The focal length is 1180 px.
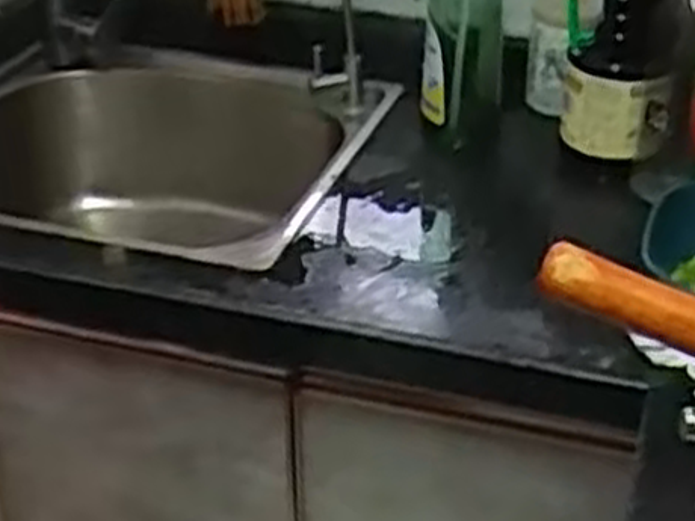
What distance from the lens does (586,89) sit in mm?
1095

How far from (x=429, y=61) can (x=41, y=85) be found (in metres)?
0.477

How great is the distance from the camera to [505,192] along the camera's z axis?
3.945 feet

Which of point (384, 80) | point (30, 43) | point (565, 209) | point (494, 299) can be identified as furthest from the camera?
point (30, 43)

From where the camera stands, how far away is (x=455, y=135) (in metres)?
1.217

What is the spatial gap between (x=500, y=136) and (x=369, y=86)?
0.178 metres

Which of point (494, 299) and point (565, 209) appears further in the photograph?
point (565, 209)

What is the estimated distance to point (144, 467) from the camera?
1219 mm

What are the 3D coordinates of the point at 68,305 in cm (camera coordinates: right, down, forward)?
(-24.4, 3.9, 107.4)

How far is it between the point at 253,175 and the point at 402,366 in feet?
1.699

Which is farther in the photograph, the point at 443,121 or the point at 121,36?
the point at 121,36

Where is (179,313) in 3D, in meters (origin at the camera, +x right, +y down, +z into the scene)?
(-0.140, 0.044, 1.013)

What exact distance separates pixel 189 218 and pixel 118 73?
203mm

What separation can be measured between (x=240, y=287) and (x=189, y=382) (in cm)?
12.6

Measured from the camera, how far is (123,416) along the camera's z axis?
46.15 inches

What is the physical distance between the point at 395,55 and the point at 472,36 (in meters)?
0.146

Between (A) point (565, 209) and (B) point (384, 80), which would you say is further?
(B) point (384, 80)

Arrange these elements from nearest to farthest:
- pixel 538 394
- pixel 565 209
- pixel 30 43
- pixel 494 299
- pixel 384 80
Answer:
pixel 538 394
pixel 494 299
pixel 565 209
pixel 384 80
pixel 30 43

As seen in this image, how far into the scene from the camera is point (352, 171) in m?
1.210

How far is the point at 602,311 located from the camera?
694 millimetres

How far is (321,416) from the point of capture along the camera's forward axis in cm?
104.5

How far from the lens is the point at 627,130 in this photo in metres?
1.095

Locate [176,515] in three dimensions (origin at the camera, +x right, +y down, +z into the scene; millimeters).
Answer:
(-173, 260, 1240)
